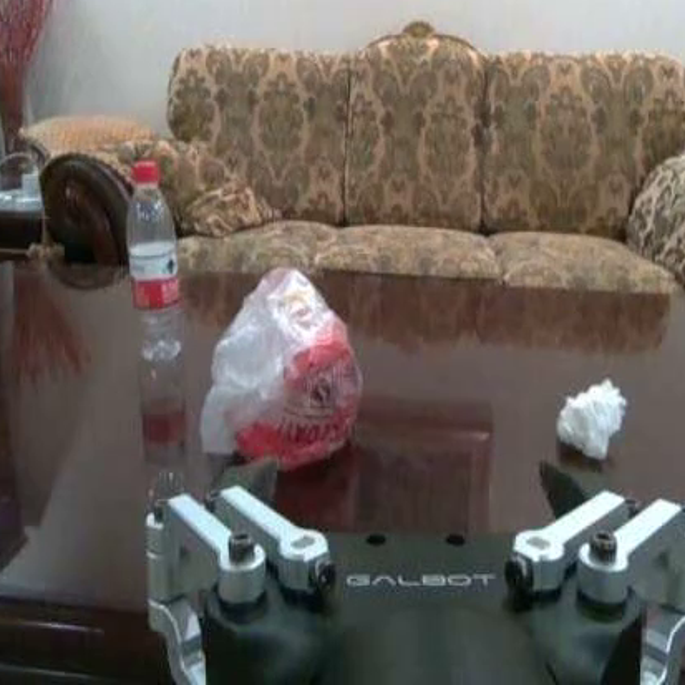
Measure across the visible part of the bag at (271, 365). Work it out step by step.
Actual span ≈ 13.9 cm
Edge pixels: (214, 353), (360, 385)
Apparent span = √((360 − 214)² + (385 − 353)²) = 149 px
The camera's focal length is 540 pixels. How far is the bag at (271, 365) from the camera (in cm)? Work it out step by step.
Depth = focal length × actual span ÷ apparent span = 540 × 13.9 ÷ 149 = 50.4 cm
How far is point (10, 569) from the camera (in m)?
0.39
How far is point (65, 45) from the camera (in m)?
2.54
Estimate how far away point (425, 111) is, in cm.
210.3
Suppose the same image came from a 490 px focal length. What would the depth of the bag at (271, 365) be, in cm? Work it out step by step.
Depth = focal length × actual span ÷ apparent span = 490 × 13.9 ÷ 149 = 45.7 cm
